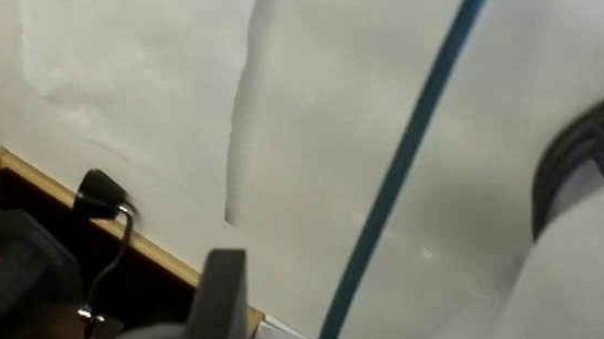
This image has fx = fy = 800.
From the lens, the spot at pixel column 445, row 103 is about 42.3cm away.
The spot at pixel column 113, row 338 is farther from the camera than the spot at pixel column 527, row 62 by 26.6cm.
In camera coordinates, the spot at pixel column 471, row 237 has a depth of 46.6cm.
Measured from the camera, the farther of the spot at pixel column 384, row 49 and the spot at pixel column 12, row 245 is the spot at pixel column 12, row 245.
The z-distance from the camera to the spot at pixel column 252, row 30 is 46.1cm.
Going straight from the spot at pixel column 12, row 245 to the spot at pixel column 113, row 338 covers 11.0cm.
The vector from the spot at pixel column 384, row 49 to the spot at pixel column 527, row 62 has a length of 7.5cm.
